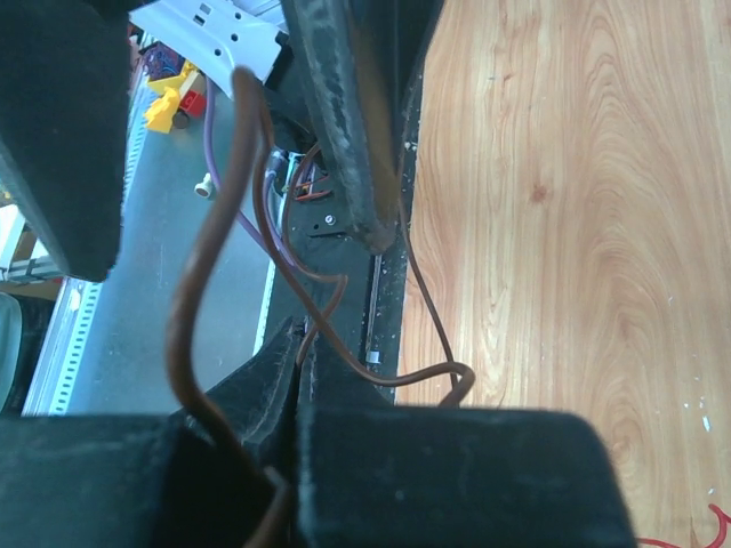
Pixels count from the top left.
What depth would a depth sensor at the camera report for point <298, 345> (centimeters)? 11.7 cm
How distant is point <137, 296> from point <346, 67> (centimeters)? 66.2 cm
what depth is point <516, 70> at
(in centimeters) 47.1 cm
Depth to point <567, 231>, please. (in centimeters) 39.8 cm
